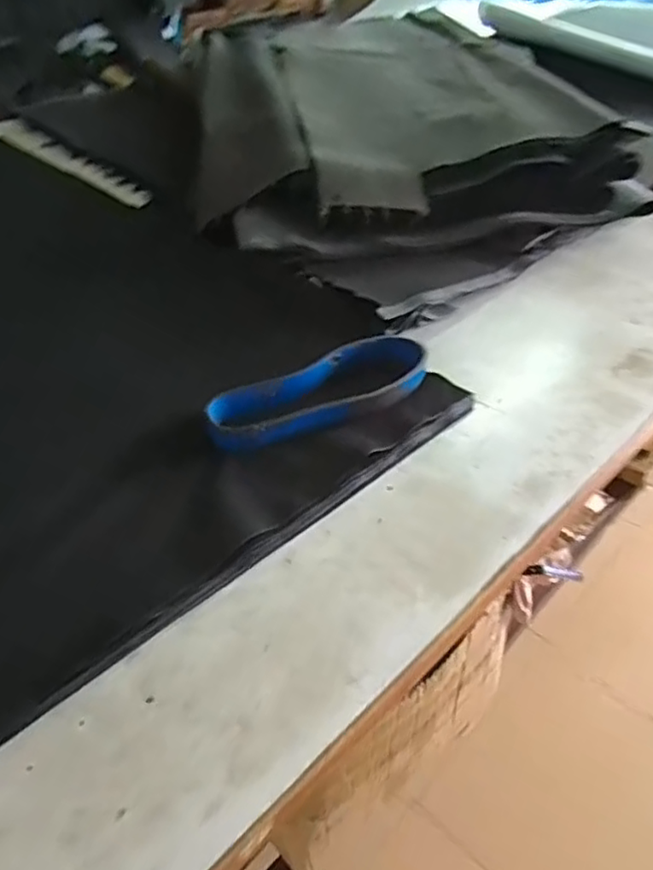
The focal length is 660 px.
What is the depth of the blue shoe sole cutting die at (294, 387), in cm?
86.6
